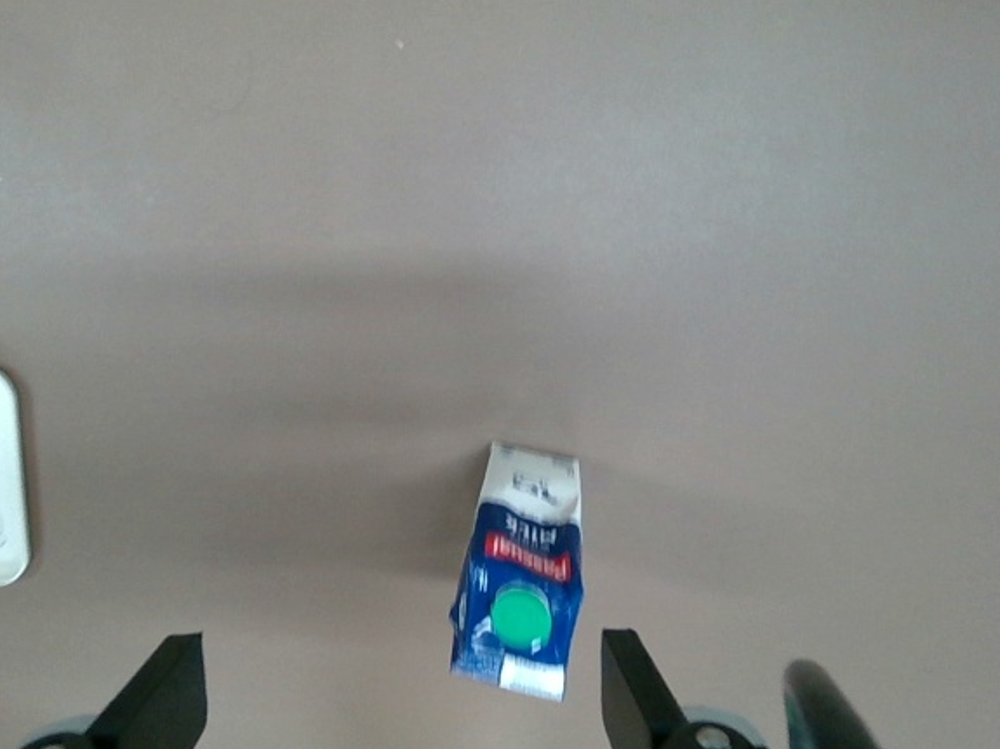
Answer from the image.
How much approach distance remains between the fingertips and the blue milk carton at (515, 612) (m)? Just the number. 0.212
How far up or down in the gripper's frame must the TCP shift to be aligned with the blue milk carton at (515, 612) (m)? 0.089 down
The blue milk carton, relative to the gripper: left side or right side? right
